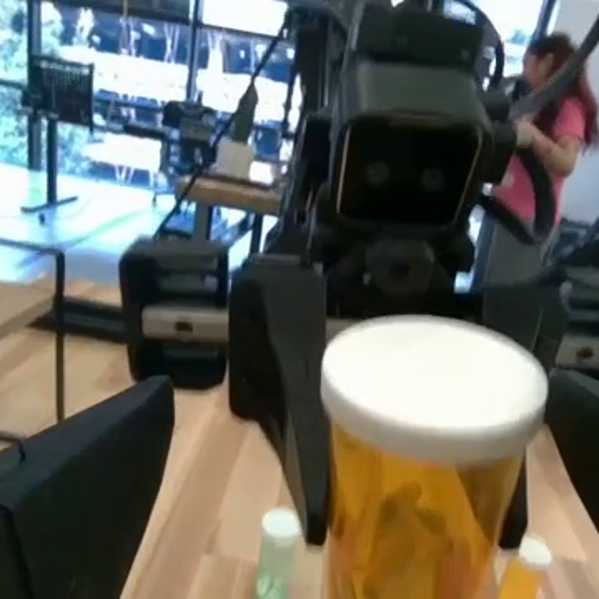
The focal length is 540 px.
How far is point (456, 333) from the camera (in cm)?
12.1
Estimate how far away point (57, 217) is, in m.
3.833
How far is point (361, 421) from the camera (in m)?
0.100
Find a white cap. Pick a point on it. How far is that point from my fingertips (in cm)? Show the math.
Where the fingertips would meet: pixel (361, 398), depth: about 11.0 cm
White cap: pixel (433, 383), depth: about 10.5 cm
Ahead = object depth - fingertip depth = 10.5 - 11.0 = -0.5 cm
Right of the fingertips: about 1.4 cm
Down from the fingertips: about -0.4 cm
Total distance = sqrt(ahead^2 + right^2 + down^2) = sqrt((-0.5)^2 + 1.4^2 + (-0.4)^2) = 1.5 cm
